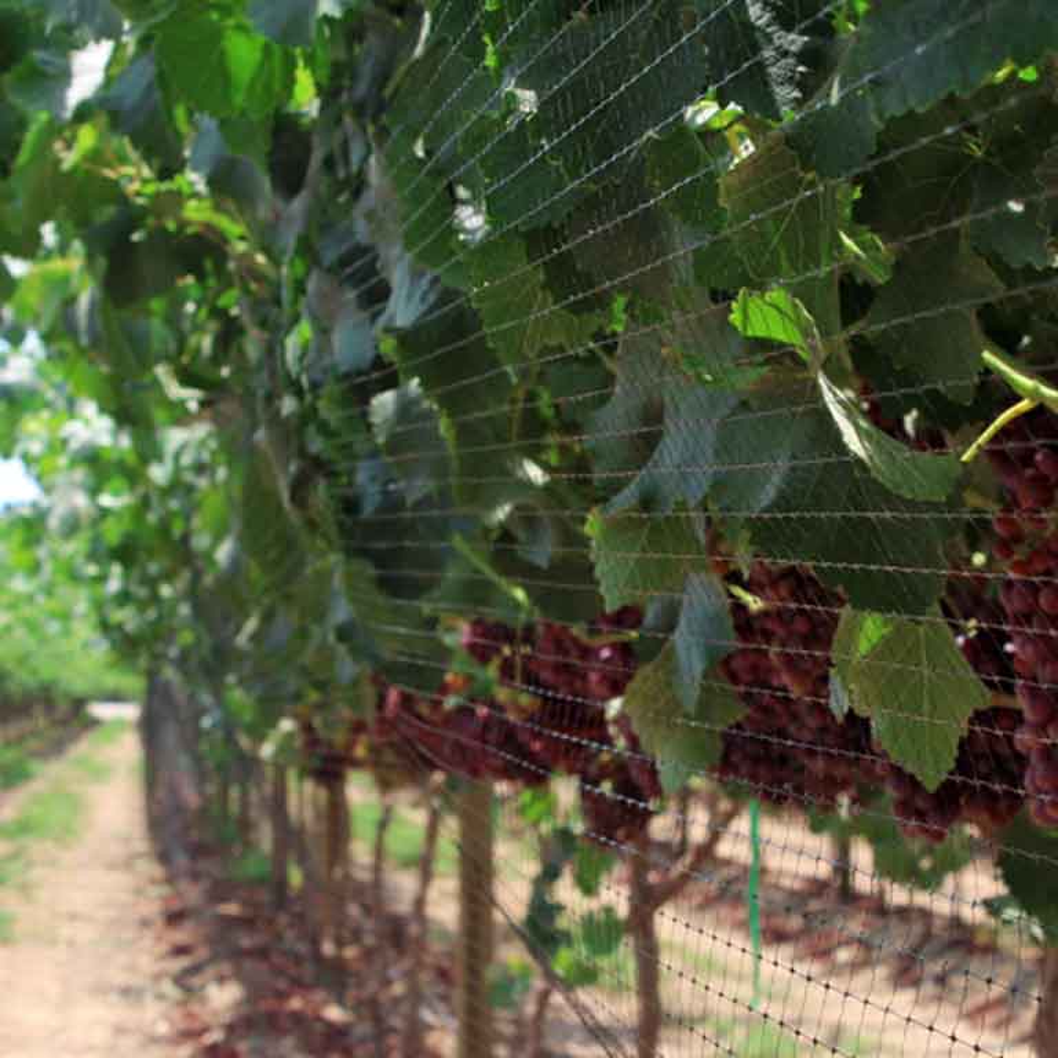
How far is the green leaf @ (x=825, y=507) to the grape bunch @ (x=790, y=695)?
Options: 1.3 m | 2.6 m | 0.7 m | 0.3 m
0.3 m
